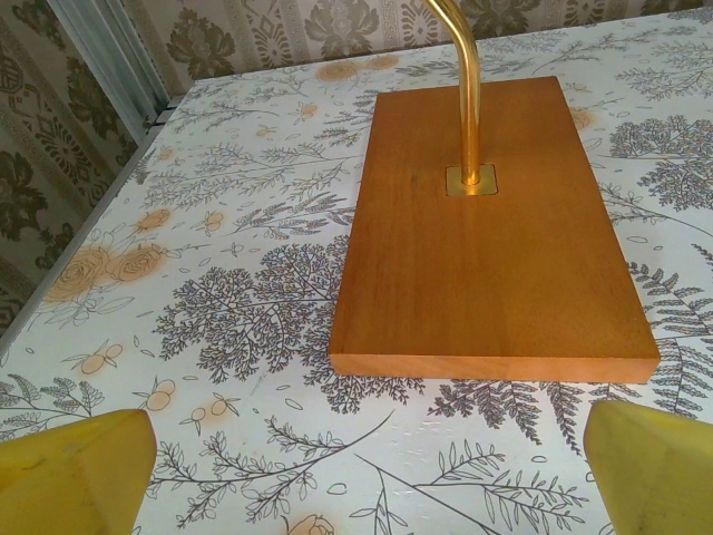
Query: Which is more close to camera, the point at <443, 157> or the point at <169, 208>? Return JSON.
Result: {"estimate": "point at <443, 157>"}
